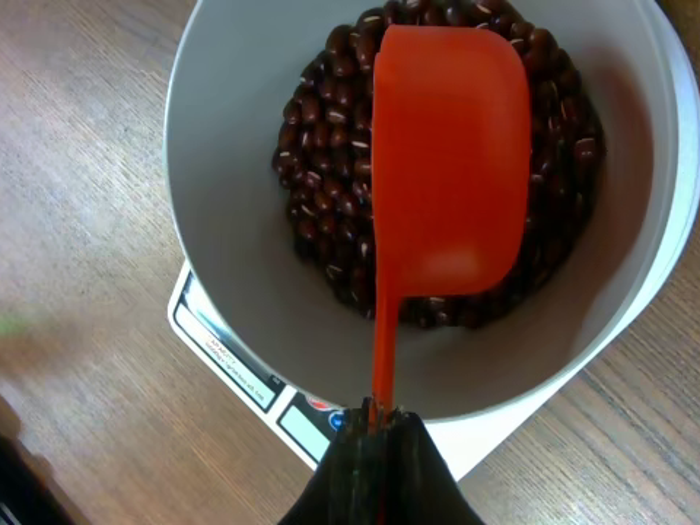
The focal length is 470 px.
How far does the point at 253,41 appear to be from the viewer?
12.8 centimetres

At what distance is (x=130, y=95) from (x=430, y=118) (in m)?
0.209

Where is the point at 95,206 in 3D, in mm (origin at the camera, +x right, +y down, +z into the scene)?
(-142, -32, 277)

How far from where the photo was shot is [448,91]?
0.094 m

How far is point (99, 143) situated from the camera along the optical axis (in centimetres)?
26.7

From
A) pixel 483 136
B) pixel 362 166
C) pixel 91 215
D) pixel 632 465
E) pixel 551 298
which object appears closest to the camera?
pixel 483 136

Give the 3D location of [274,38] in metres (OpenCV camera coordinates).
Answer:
(-0.020, -0.061, 0.131)

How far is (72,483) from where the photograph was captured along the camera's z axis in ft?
1.128

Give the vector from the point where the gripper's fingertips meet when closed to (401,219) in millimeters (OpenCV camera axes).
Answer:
(3, -43, 2)

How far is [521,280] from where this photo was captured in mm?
130

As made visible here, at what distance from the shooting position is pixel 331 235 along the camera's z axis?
0.496 feet

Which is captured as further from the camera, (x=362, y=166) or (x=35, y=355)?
(x=35, y=355)

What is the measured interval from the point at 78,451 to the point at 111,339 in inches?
3.88

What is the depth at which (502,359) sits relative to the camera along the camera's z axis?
11.5cm

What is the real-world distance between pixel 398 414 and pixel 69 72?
273 mm

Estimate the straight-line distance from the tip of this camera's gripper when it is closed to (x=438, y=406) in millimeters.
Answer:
21

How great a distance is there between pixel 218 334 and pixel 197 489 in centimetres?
11.7

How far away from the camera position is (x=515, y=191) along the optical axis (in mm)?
96

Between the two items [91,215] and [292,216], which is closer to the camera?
[292,216]

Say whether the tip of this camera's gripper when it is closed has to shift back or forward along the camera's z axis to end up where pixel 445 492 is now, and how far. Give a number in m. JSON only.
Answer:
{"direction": "back", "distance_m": 0.034}

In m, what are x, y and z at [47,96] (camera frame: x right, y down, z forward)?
(-0.168, -0.093, 0.278)

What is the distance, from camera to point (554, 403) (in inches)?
7.10

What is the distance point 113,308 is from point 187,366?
0.060 meters

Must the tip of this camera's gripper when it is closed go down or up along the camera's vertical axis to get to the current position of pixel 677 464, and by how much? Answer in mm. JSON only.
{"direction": "down", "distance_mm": 40}

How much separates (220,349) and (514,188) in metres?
0.175

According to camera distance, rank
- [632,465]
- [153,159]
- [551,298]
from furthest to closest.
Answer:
1. [153,159]
2. [632,465]
3. [551,298]
